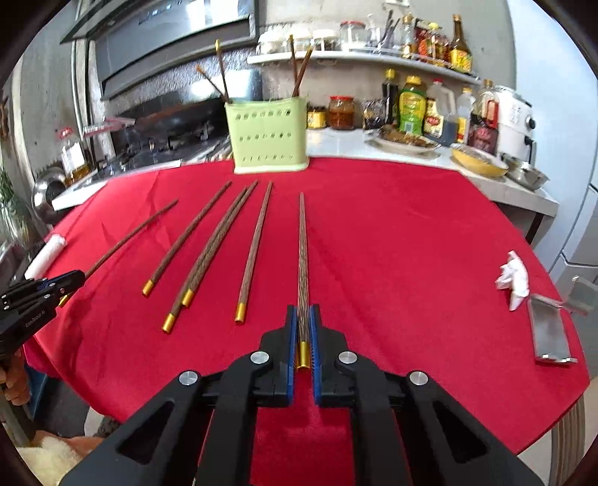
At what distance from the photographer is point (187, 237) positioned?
25.3 centimetres

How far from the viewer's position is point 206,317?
0.168 meters

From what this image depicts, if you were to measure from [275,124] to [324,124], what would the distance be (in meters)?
0.494

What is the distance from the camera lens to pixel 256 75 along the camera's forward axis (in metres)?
0.669

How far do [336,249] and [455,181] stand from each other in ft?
1.083

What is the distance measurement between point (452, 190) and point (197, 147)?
2.314 ft

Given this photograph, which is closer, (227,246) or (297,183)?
(227,246)

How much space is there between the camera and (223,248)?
0.765 ft

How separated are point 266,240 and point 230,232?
1.94 inches

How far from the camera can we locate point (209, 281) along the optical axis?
0.198 meters

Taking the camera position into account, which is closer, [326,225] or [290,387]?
[290,387]

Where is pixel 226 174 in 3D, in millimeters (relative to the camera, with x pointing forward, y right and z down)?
(404, -143, -154)

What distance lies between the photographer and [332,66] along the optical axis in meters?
0.621

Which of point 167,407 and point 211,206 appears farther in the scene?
point 211,206

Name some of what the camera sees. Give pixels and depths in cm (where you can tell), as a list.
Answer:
- holder (267,135): 35.8 cm
- red cloth (392,243): 22.8 cm
- crumpled tissue (514,280)

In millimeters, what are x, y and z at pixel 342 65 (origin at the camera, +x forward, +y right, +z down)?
(612, 147, -688)

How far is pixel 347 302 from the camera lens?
17.6cm

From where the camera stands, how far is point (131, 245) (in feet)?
0.813
